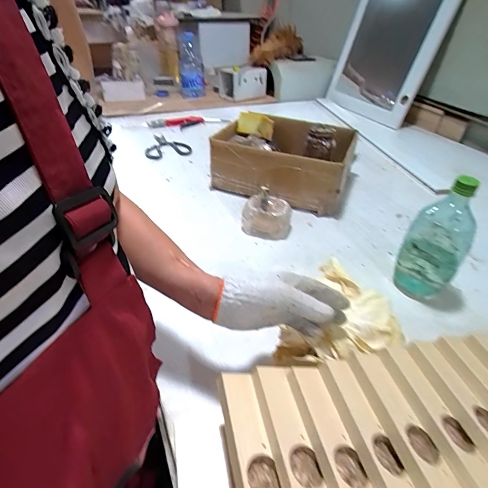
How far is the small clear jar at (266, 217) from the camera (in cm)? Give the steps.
Edge pixels: (266, 187), (266, 239)
Actual size ≈ 10.9 cm
Size in pixels = 239 - 187 = 52 px
Focal length ≈ 320 px
Depth = focal length * actual size / size in pixels = 320 * 10.9 / 52 = 67.1 cm
